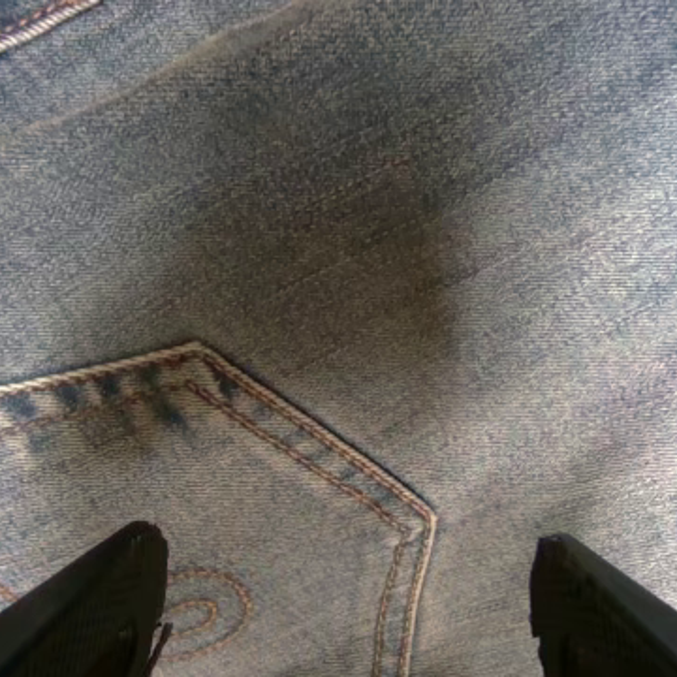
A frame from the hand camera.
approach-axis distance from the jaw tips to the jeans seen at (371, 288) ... 1.8 in.
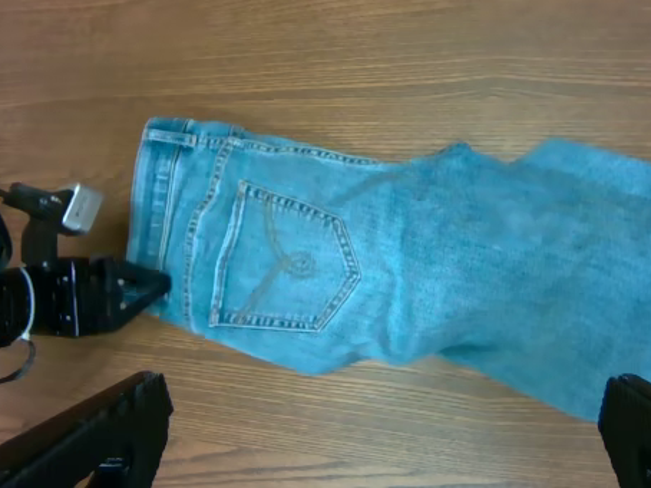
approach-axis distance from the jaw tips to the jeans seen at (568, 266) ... 11.3 in.
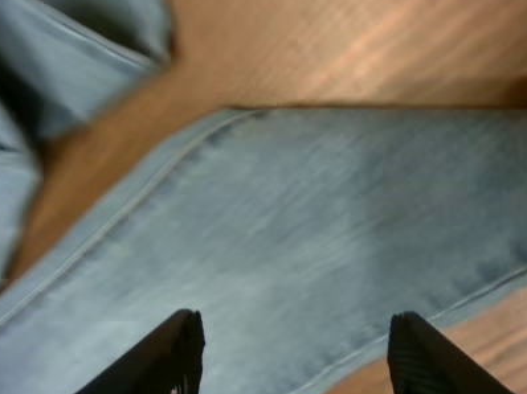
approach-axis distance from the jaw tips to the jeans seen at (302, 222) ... 5.0 in.
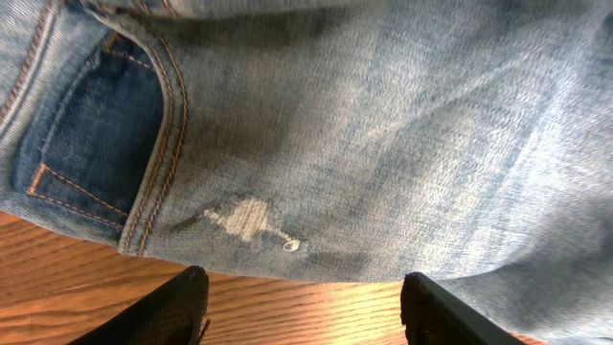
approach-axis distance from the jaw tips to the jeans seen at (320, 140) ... 2.7 in.
